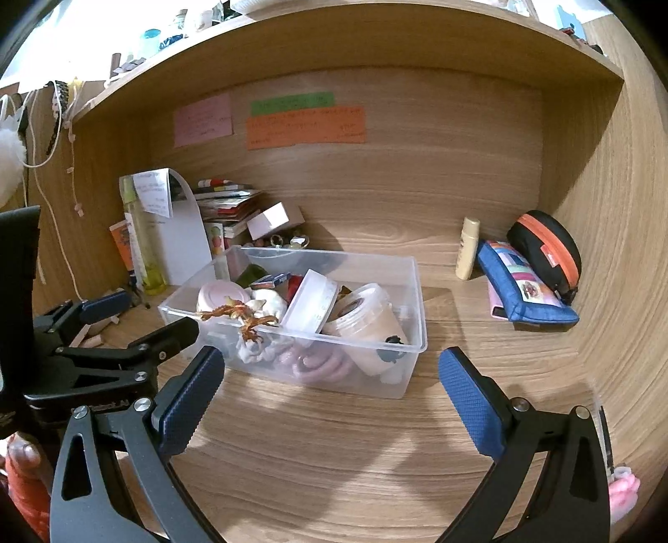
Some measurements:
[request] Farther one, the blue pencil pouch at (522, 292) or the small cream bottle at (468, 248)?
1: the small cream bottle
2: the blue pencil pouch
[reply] 1: the small cream bottle
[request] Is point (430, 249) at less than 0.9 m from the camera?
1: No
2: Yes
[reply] 2: Yes
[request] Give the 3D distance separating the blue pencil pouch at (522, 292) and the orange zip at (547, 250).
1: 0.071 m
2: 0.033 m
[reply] 1: 0.071 m
